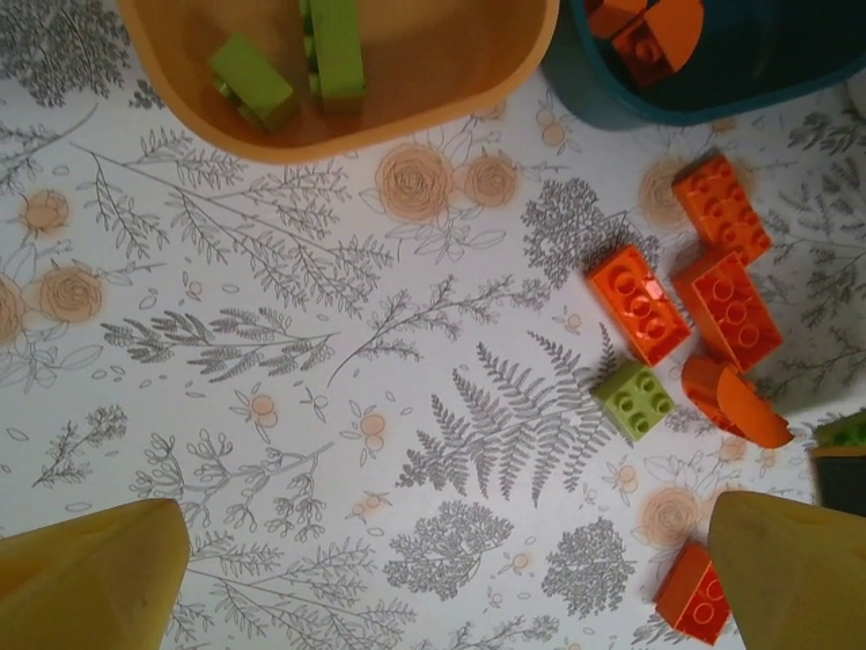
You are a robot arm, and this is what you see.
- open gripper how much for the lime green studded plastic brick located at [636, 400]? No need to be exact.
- 32 mm
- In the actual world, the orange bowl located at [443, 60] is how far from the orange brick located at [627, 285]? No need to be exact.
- 153 mm
